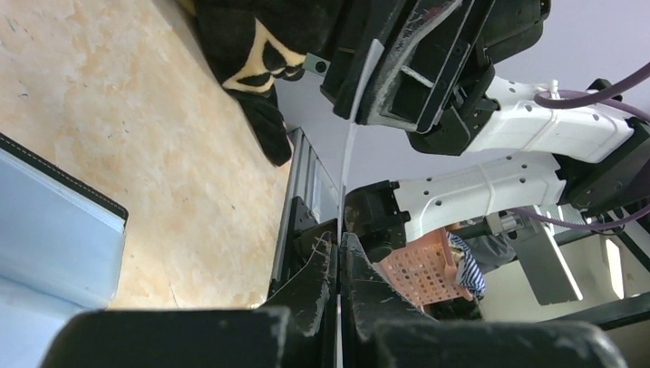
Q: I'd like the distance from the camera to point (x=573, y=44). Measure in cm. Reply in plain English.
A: Depth: 65.7 centimetres.
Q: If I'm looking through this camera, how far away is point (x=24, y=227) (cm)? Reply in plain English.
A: Somewhere near 20.3 centimetres.
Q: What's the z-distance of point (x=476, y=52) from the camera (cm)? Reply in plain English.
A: It's 27.6 centimetres away.
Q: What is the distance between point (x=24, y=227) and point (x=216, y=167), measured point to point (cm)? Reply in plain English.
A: My estimate is 23.0 centimetres.
